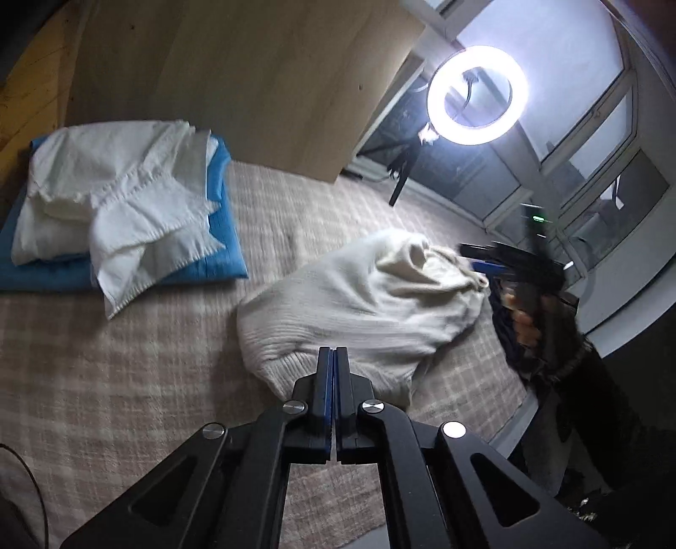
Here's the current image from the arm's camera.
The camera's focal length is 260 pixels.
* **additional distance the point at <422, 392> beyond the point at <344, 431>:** 23.5 cm.
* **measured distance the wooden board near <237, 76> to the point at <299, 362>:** 39.5 cm.
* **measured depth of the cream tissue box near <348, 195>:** Can't see any cream tissue box.
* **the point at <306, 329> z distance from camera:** 19.7 cm.
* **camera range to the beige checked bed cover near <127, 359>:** 14.6 cm.
